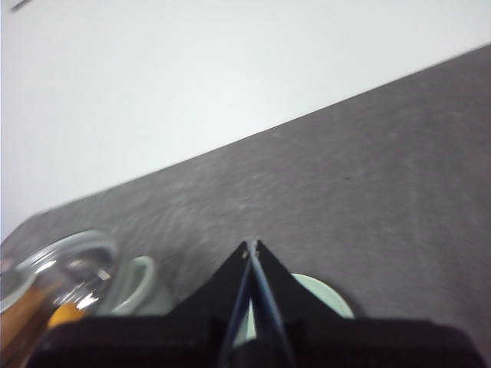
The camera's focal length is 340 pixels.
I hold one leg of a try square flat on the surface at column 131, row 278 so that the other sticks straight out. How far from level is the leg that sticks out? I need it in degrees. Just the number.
21
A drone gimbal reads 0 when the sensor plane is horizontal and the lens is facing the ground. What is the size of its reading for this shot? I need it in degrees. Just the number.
61
